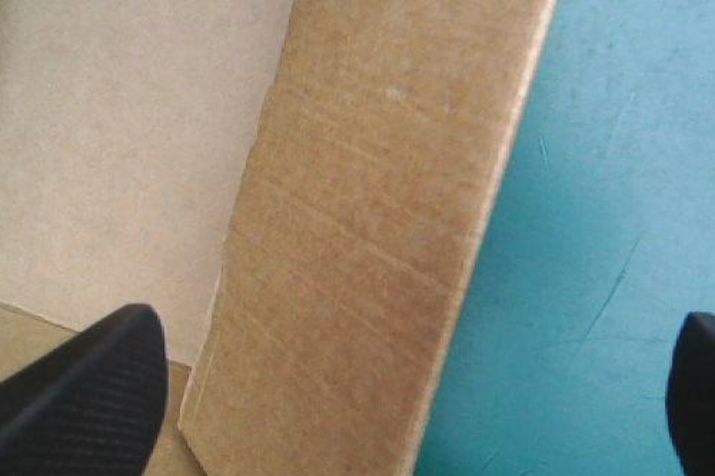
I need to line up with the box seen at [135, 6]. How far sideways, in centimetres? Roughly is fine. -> 11 to the left
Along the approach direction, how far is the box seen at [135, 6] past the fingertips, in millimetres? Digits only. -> 169
